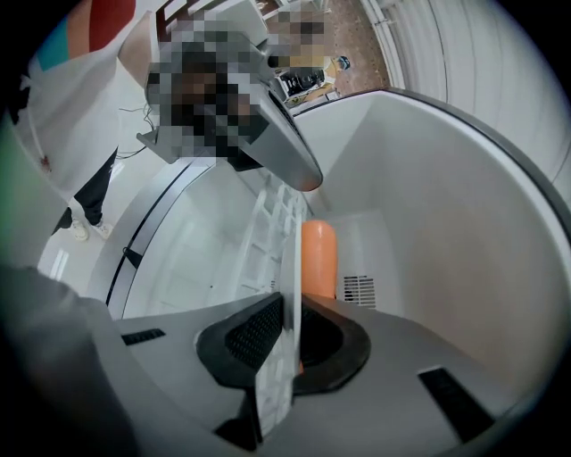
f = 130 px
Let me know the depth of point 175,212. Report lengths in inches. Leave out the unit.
10.6

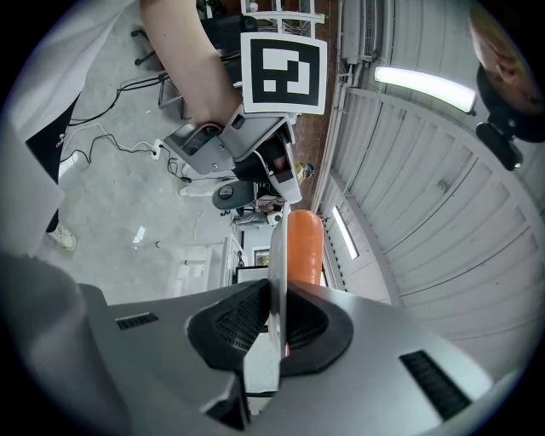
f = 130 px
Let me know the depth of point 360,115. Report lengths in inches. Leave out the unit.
76.2

